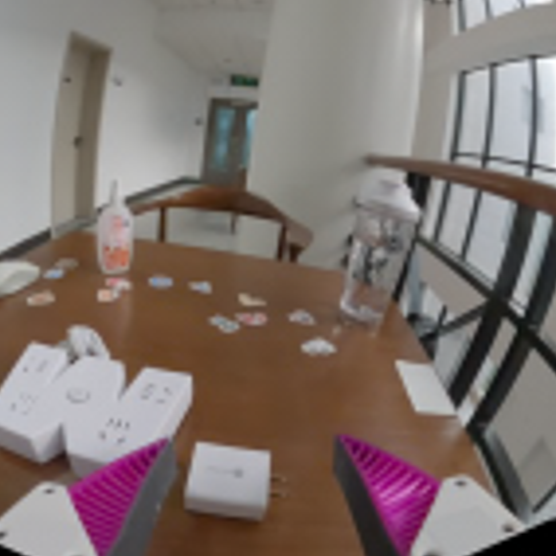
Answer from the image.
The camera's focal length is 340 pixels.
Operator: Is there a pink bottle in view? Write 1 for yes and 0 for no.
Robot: 1
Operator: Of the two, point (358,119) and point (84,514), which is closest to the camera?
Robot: point (84,514)
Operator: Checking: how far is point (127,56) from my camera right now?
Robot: 3.36m
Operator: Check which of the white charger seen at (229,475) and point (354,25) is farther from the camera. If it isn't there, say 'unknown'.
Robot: point (354,25)
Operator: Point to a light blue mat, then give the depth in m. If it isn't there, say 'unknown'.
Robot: unknown
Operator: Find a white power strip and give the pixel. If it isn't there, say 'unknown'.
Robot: (131,413)
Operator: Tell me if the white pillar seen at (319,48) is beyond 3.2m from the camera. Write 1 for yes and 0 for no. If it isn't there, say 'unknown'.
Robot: 0
